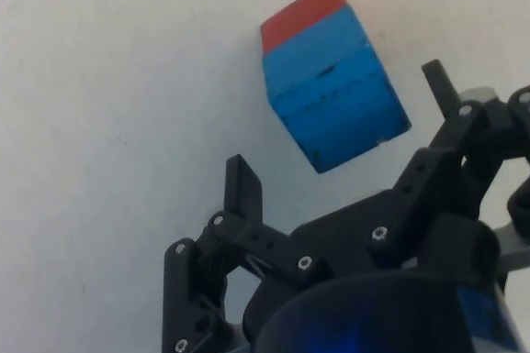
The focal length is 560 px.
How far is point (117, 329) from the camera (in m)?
0.480
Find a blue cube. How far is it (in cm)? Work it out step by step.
Position in the image: (332, 97)
Edges: (279, 117), (381, 65)
Size in pixels = √((381 - 279)² + (117 - 65)²) = 114 px
Actual size ≈ 4.9 cm
Depth = focal length · actual size / size in pixels = 560 · 4.9 / 114 = 24.1 cm
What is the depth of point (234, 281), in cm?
45.1
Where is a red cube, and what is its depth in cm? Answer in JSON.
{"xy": [304, 16], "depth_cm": 29.2}
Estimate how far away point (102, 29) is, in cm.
32.3
